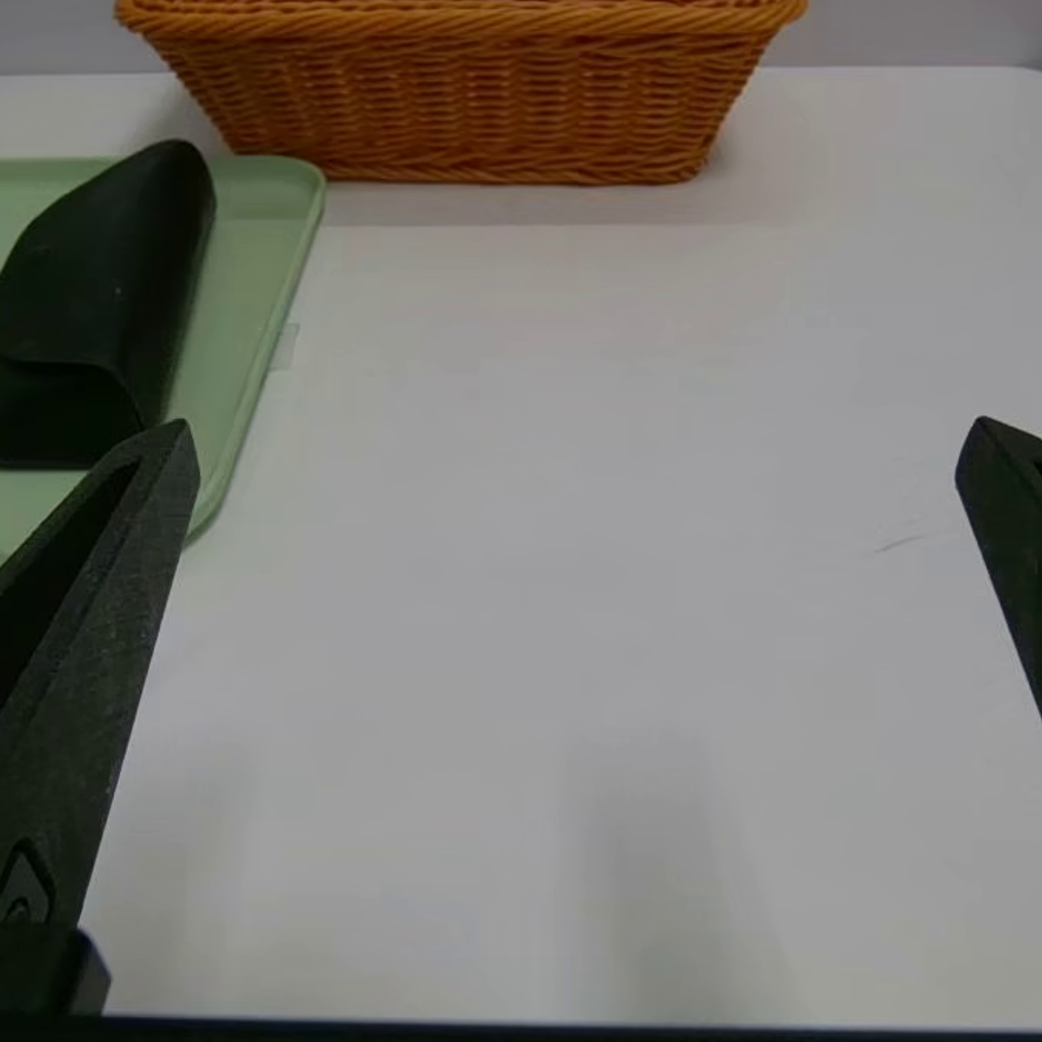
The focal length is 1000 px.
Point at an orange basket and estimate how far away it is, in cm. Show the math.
Location: (476, 59)
Edge pixels: (165, 59), (758, 59)
Apparent size = 758 - 165 = 593 px
Actual size ≈ 25.0 cm
Depth = focal length × actual size / apparent size = 1000 × 25.0 / 593 = 42.2 cm
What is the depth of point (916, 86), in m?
0.56
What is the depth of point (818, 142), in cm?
50.3
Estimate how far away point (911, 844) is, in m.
0.22
